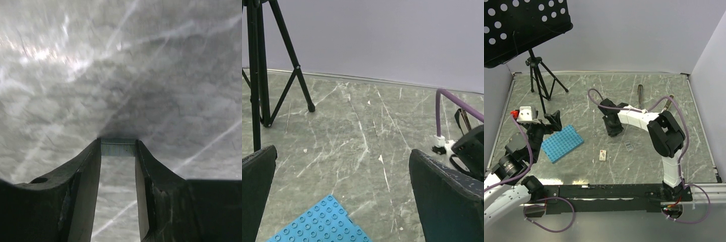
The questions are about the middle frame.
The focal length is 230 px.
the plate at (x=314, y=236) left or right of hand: Left
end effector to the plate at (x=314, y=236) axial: 0.02 m
